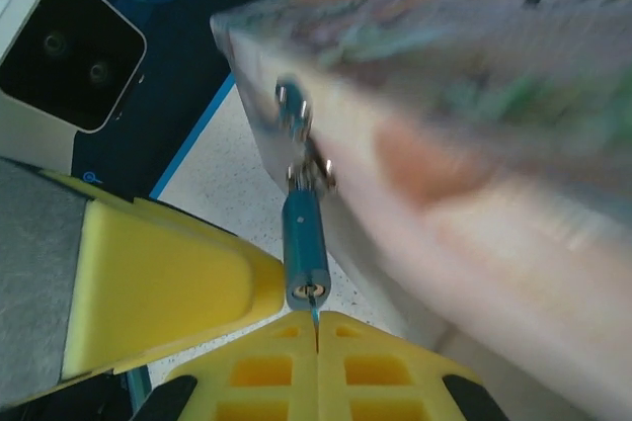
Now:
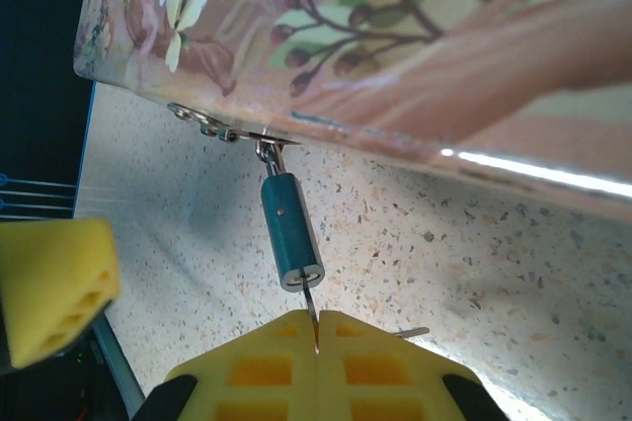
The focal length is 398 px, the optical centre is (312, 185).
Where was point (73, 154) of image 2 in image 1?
[153, 175]
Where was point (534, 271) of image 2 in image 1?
out of view
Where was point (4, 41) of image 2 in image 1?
[145, 72]
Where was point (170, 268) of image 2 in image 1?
hidden
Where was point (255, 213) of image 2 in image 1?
hidden
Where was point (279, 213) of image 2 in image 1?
moved
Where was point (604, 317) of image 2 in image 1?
out of view
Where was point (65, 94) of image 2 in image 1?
[169, 126]
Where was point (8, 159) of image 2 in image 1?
[102, 162]
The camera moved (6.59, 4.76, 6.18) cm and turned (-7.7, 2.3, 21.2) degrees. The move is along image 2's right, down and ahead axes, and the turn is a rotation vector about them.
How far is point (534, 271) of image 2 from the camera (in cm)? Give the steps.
Match in image 1: out of view, so can't triangulate
Depth ≈ 10.4 cm
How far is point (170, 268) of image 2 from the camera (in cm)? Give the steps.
Match in image 1: hidden, so can't triangulate
Depth ≈ 28.4 cm
